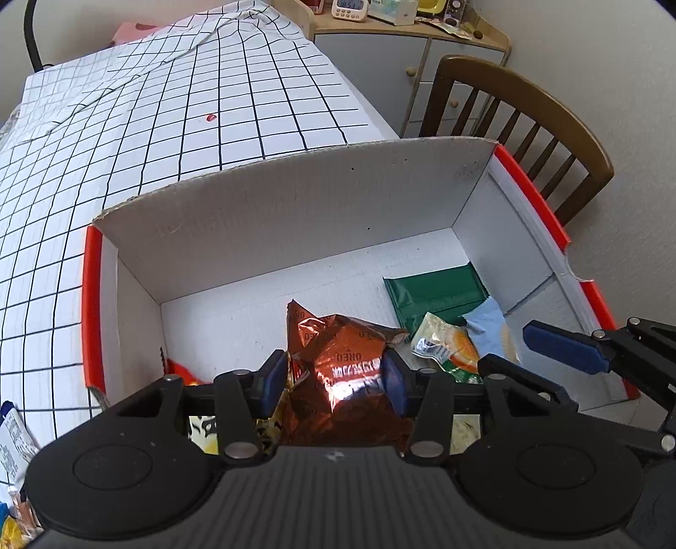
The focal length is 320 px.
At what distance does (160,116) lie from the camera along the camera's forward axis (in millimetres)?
350

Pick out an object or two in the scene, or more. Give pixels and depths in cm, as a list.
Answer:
- crumpled copper Oreo bag (347, 363): 13.3 cm
- checked cloth (169, 127): 33.7 cm
- white cardboard box (296, 203): 19.5 cm

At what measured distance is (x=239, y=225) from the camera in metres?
0.192

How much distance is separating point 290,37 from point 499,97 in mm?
458

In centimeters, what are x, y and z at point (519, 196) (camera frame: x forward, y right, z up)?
(19.0, 13.0, 6.0)

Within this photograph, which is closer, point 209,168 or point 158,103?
point 209,168

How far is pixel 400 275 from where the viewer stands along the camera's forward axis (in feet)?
0.854

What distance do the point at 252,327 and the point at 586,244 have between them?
2.863 feet

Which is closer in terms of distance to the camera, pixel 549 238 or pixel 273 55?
pixel 549 238

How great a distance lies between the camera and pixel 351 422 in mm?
126

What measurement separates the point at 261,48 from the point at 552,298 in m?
0.602

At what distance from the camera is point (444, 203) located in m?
0.249

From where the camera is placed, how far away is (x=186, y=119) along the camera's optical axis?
346mm

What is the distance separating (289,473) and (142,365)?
14.7cm

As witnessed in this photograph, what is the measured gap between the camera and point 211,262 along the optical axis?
0.690ft

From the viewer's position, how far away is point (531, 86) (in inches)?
18.80

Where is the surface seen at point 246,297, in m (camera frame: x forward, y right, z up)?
(0.239, -0.069, -0.012)

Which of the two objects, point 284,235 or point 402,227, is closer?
point 284,235
